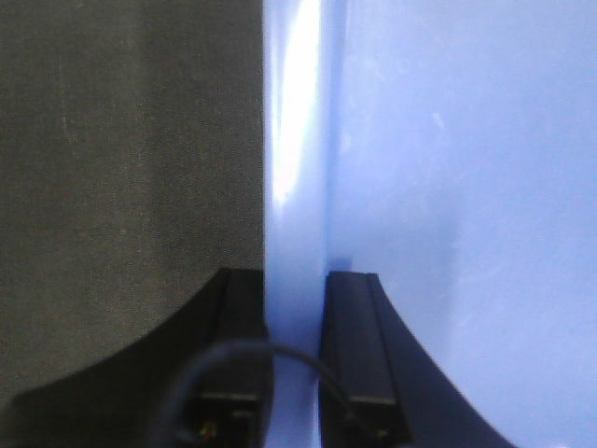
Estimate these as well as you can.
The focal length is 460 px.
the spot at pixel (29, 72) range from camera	29.9 cm.
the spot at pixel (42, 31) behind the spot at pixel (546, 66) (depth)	15.1 cm.
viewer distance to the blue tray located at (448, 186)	15.5 cm.
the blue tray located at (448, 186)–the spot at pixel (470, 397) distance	7.8 cm.
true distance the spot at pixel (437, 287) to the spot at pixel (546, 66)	8.0 cm.
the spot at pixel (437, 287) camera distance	16.1 cm.
